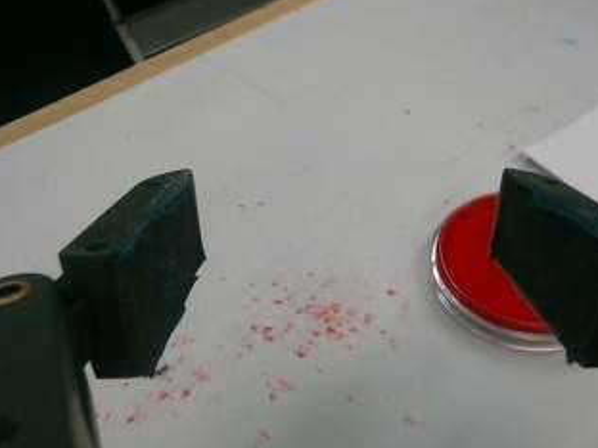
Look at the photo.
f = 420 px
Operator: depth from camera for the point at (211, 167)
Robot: 28.8 cm, roughly.
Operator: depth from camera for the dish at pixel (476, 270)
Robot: 17.6 cm, roughly.
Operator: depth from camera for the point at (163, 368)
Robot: 19.3 cm, roughly.
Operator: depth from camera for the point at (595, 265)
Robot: 7.5 cm, roughly.
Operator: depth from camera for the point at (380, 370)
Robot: 17.0 cm, roughly.
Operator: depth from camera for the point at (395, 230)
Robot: 21.7 cm, roughly.
